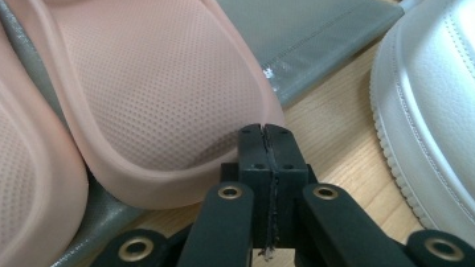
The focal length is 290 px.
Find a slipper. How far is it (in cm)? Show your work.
Location: (162, 86)
Opposite edges: (64, 116), (236, 31)
Size in pixels = sqrt((236 - 64)^2 + (116 - 31)^2) = 192 px
Real size: about 8.9 cm
Depth = focal length * real size / size in pixels = 290 * 8.9 / 192 = 13.4 cm
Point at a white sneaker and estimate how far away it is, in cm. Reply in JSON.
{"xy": [446, 87], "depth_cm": 12.1}
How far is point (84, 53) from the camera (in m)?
0.131
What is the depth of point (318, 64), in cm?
17.3
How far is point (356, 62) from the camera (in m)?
0.186
